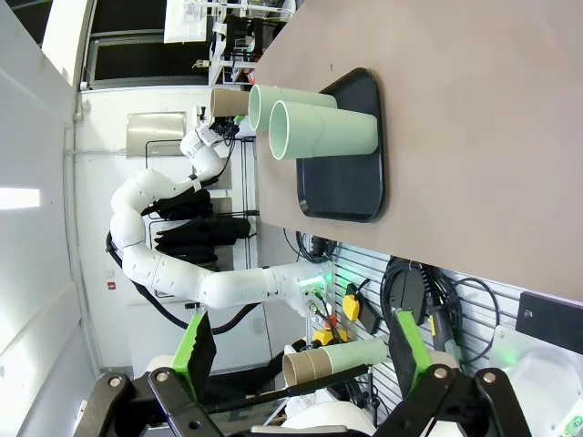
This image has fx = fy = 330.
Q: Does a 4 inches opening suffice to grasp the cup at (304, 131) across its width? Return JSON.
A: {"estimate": true}
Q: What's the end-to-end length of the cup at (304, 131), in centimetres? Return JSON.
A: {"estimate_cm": 17.1}
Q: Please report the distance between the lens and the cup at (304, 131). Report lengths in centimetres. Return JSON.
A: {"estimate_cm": 43.9}
